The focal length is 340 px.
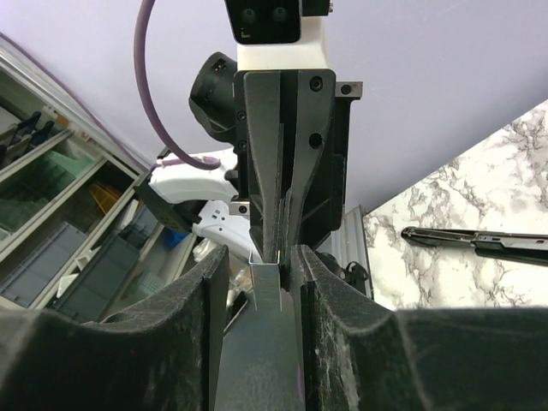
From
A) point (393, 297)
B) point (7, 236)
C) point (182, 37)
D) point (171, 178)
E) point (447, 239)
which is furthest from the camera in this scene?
point (7, 236)

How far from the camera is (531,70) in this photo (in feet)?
1.99

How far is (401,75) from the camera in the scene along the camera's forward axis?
0.64 m

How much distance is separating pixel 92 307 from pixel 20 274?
0.41m

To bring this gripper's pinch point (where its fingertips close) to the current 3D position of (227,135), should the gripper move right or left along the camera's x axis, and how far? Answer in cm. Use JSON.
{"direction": "left", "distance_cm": 3.6}

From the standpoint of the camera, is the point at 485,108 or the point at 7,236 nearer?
the point at 485,108

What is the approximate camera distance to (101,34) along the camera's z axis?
2.138 ft

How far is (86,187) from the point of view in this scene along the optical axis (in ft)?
8.03

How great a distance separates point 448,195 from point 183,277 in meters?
0.64

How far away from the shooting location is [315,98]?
186 mm

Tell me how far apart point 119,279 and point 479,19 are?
2124 millimetres

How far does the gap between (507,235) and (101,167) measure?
8.857 ft

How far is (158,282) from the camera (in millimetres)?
2451

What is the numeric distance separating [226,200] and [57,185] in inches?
92.88

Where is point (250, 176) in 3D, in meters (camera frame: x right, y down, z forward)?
(-0.016, -0.019, 0.213)

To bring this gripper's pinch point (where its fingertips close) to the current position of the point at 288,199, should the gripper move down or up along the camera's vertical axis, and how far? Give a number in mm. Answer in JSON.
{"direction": "up", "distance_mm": 22}

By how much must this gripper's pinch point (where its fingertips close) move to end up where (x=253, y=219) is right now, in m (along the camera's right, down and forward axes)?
(-0.008, -0.010, 0.074)

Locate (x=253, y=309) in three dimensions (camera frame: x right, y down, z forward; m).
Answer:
(-0.061, 0.277, 0.911)

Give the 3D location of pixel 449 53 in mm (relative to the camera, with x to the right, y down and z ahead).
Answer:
(318, -280, 608)

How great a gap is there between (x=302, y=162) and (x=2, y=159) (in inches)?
106.82

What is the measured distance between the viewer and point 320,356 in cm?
6.8

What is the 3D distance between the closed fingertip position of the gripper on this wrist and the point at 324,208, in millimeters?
75

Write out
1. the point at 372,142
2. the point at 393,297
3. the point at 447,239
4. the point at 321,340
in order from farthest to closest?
the point at 372,142 → the point at 393,297 → the point at 447,239 → the point at 321,340

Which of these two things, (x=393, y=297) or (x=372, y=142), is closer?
(x=393, y=297)

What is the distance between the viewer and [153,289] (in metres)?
2.38

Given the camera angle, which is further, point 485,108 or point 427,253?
point 485,108

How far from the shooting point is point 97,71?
2.295 feet
